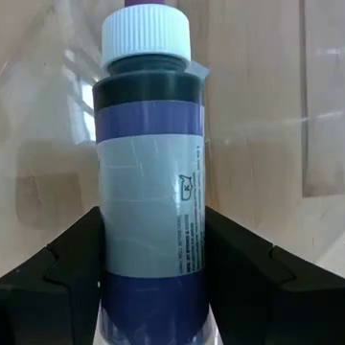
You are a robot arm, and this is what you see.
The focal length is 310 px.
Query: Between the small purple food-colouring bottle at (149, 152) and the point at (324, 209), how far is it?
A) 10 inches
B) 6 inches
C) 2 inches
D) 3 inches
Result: D
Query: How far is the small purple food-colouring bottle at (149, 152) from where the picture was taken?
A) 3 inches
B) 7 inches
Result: A
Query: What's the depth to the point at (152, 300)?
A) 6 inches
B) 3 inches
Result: B
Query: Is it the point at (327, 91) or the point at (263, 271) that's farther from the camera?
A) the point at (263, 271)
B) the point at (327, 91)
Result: B
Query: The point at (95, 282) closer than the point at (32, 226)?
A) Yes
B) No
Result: A
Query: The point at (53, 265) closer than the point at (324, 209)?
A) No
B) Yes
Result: B
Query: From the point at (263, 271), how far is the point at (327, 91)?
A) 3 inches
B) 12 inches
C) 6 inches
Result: A
